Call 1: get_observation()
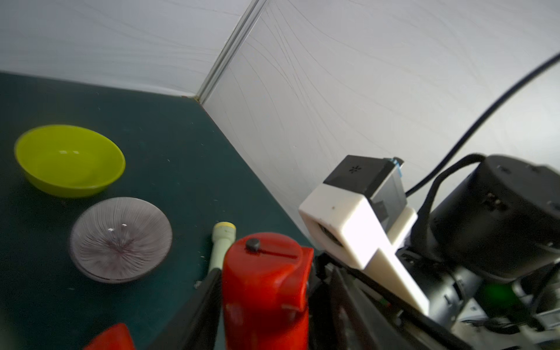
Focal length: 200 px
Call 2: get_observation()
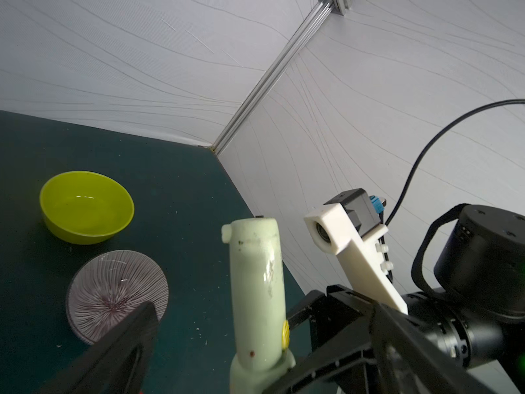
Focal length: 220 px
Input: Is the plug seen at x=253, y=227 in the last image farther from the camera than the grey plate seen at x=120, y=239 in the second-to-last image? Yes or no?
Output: No.
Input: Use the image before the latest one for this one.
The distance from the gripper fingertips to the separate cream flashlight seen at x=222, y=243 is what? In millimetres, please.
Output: 324 millimeters.
